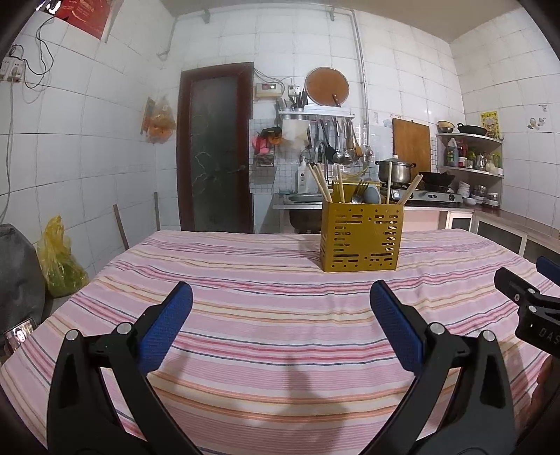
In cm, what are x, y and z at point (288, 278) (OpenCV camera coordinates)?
(1.5, 9.4, 36.0)

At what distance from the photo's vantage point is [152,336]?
0.063 m

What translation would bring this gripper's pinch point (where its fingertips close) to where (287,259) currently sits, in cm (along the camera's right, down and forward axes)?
(1.5, 3.9, 30.1)

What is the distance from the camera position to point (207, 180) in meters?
1.694

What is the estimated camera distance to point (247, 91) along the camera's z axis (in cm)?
150.4

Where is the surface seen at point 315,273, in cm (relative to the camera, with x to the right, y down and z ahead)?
(6.4, 9.1, 37.6)

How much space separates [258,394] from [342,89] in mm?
1907

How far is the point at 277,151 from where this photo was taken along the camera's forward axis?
1.609m

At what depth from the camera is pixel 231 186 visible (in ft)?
5.589

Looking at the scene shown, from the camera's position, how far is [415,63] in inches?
55.08

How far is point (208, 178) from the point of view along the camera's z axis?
169.3cm

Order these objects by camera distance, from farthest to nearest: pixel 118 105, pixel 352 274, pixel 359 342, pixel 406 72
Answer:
pixel 406 72 → pixel 118 105 → pixel 352 274 → pixel 359 342

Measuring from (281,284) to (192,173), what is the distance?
1609mm

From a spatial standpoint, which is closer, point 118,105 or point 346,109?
point 118,105

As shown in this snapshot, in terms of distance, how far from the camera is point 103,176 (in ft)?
3.271

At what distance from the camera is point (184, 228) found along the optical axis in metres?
1.779

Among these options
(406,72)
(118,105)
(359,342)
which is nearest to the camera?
(359,342)

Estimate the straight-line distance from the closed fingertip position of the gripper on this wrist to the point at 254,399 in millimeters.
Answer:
118

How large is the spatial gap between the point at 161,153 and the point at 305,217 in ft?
4.415

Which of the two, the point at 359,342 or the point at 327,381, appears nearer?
the point at 327,381

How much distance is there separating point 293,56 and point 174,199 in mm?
1606

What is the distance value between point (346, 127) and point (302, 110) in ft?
1.211

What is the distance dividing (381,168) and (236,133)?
112.7 cm

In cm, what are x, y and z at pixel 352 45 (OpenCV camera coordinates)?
(66.0, -161.4, 138.5)

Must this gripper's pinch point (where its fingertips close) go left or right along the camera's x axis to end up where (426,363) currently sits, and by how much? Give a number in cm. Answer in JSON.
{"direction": "right", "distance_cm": 4.7}

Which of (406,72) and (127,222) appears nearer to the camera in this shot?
(127,222)

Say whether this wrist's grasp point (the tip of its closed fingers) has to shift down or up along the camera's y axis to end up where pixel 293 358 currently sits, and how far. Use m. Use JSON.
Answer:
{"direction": "down", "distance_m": 0.103}
